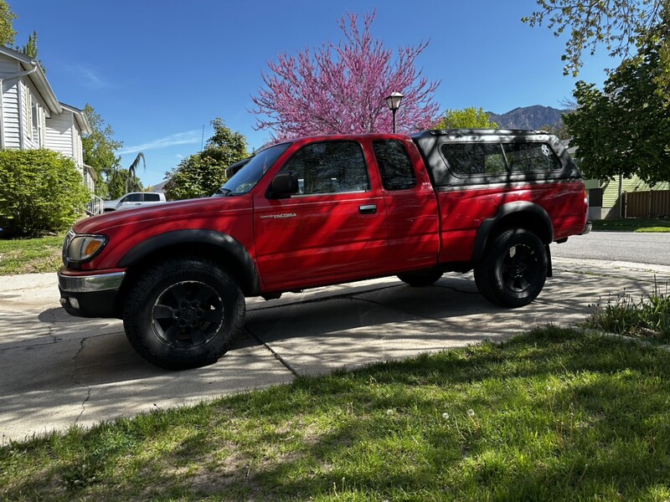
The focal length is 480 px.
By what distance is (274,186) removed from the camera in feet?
13.4

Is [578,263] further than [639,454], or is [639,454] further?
[578,263]

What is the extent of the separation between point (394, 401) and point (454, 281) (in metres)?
4.63

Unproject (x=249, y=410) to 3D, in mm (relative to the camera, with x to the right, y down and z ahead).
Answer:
(-526, 988, 2967)

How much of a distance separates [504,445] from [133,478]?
1791 millimetres

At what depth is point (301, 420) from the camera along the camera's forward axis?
280 centimetres

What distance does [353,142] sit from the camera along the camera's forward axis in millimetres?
4734

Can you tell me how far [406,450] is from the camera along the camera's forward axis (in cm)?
237

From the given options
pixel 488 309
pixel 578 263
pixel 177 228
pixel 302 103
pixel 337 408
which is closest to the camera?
pixel 337 408

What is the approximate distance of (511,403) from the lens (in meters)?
2.79

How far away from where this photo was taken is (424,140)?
16.7 ft

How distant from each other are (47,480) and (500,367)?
2815mm

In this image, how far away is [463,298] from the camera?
619cm

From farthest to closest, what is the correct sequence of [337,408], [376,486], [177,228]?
[177,228] → [337,408] → [376,486]

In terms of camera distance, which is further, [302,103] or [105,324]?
[302,103]

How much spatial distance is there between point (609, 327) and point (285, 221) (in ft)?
9.64

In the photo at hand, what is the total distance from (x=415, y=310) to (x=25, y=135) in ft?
59.0

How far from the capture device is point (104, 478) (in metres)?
2.30

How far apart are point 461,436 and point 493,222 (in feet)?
10.2

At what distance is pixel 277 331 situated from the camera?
499cm

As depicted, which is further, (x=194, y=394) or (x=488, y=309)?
(x=488, y=309)

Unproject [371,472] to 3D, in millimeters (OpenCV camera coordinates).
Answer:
(167, 1014, 2193)

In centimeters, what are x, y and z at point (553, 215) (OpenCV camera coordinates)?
(252, -41, 553)
